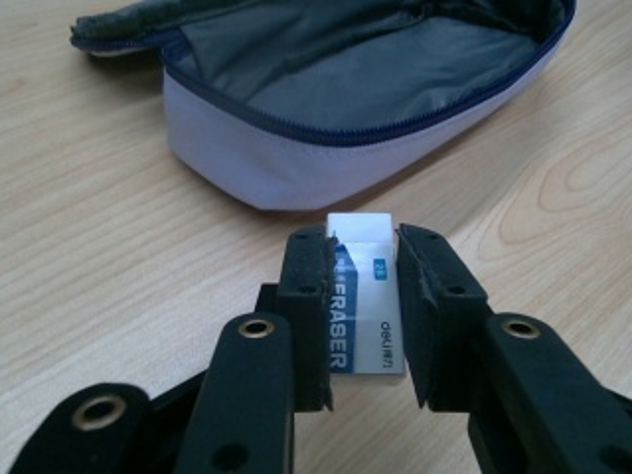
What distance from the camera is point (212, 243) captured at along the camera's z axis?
0.545ft

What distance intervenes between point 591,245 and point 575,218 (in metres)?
0.015

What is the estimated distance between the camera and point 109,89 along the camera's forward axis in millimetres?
227

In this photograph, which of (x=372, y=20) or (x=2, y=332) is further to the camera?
(x=372, y=20)

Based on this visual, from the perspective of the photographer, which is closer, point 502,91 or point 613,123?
point 502,91

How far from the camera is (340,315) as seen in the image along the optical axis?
97 millimetres

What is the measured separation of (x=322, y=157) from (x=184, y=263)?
0.066 meters

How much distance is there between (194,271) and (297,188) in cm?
4.9

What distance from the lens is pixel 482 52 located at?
24.6 cm

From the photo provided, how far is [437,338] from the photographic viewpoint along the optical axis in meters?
0.076

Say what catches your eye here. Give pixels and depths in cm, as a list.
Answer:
- white eraser (366,297): 10.0 cm

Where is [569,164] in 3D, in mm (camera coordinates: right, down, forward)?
(124, -35, 207)

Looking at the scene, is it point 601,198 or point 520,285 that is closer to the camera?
point 520,285

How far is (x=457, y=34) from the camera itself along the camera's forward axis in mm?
266

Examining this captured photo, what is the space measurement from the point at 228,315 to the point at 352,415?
0.053 meters

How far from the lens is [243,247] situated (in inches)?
6.53

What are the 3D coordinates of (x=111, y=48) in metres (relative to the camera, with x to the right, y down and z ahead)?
(-0.092, -0.085, 0.192)

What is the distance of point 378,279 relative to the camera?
105 mm
